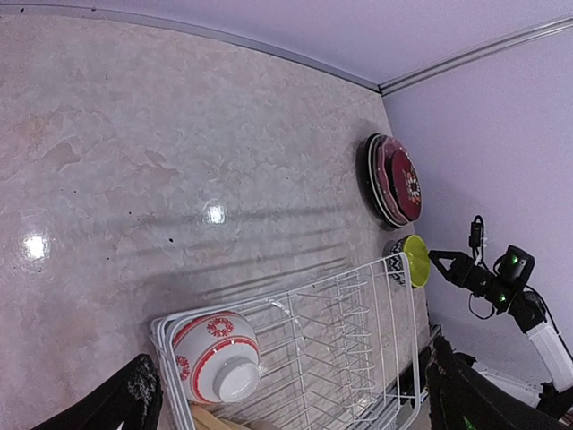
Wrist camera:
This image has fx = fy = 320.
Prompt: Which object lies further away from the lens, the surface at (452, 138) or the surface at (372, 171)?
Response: the surface at (452, 138)

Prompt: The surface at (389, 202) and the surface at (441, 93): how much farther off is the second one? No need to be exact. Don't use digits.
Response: one hundred sixty-two millimetres

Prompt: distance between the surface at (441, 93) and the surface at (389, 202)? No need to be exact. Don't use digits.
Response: four hundred twenty-two millimetres

